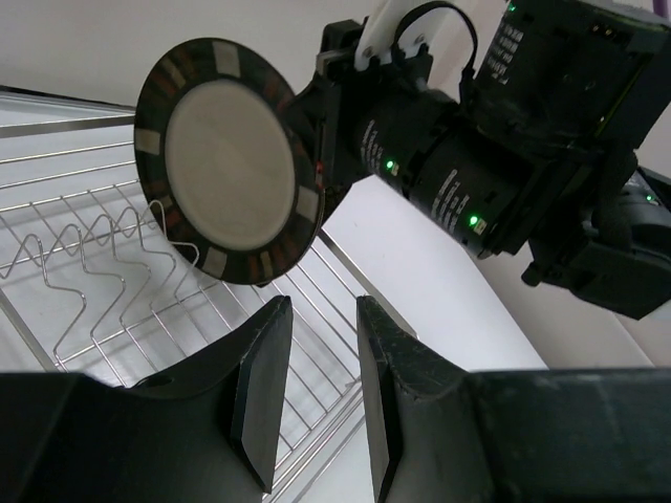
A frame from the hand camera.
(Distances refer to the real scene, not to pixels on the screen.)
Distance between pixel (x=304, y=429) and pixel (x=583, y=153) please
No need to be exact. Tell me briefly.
Approximately 38 centimetres.
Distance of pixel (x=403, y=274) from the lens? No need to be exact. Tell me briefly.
Looks like 71 centimetres.
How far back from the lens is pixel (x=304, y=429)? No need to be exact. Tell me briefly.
Roughly 44 centimetres.
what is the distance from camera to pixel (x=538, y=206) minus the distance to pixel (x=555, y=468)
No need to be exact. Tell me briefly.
16 centimetres.
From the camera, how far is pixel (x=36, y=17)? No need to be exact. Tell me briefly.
The camera is 47 centimetres from pixel (x=36, y=17).
